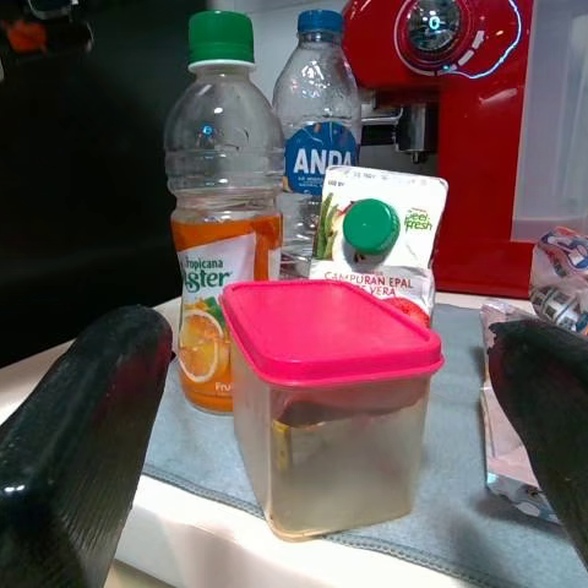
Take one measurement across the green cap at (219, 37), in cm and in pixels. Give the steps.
Physical size ~ 3.0 cm
Opposite edges: (189, 38), (252, 36)
Size in pixels = sqrt((252 - 189)**2 + (38 - 36)**2) = 63 px
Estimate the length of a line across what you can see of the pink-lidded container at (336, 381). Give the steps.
Physical size ~ 10.8 cm
Opposite edges: (327, 281), (351, 527)
Size in pixels = sqrt((351 - 327)**2 + (527 - 281)**2) = 247 px
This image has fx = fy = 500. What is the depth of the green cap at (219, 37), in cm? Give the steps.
Depth = focal length * physical size / size in pixels = 500 * 3.0 / 63 = 23.8 cm
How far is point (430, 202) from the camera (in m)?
0.271
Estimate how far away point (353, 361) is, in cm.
16.1
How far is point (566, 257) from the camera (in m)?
0.218
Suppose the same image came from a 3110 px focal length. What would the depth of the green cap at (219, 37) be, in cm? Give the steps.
Depth = focal length * physical size / size in pixels = 3110 * 3.0 / 63 = 148.1 cm
